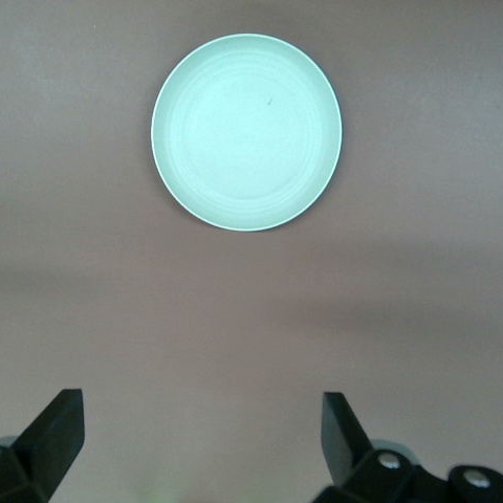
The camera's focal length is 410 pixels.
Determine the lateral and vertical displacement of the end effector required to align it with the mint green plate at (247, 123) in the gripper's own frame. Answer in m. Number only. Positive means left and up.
-0.032, 0.179
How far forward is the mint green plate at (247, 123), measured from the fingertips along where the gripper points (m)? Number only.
0.354
